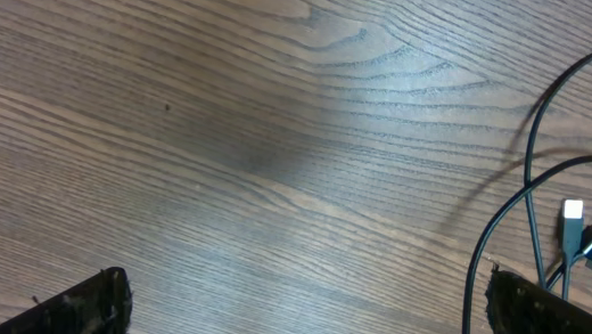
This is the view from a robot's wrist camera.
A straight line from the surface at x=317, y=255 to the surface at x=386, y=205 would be 6.6 cm long.
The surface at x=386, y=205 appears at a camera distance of 27.6 cm.
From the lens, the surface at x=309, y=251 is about 28.8 cm away.
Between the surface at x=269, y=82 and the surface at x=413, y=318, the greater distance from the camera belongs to the surface at x=413, y=318.
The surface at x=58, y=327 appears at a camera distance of 7.2 cm.
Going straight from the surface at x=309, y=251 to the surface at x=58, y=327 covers 22.5 cm.
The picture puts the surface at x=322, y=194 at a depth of 27.4 cm.
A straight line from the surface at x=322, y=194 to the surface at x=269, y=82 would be 8.9 cm long.
